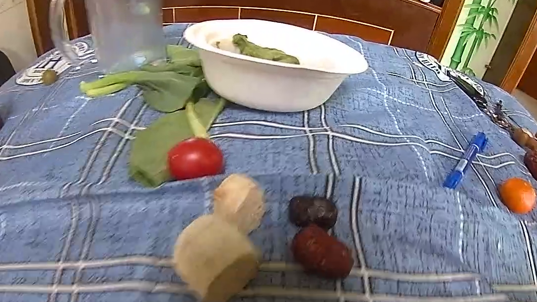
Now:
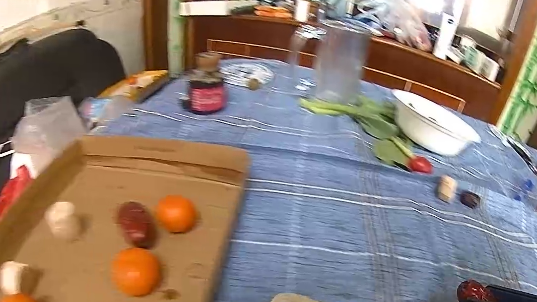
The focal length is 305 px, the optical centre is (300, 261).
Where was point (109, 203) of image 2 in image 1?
out of view
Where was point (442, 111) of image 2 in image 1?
[307, 36]
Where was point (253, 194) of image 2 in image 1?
out of view
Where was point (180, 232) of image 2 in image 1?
out of view
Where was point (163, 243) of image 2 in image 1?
out of view
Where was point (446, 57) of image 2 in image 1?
out of view
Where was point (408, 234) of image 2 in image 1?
out of view
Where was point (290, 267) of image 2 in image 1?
out of view
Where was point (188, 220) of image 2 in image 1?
out of view
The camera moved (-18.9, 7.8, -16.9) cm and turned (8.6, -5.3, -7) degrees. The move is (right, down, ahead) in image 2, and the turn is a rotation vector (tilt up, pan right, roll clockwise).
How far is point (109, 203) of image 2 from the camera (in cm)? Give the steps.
Same point in image 1: out of view, so can't triangulate
Depth by eye ≈ 24.4 cm
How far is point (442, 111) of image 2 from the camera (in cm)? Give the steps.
Same point in image 1: (307, 36)
Lens distortion: too large to triangulate
Depth by eye ≈ 43.7 cm
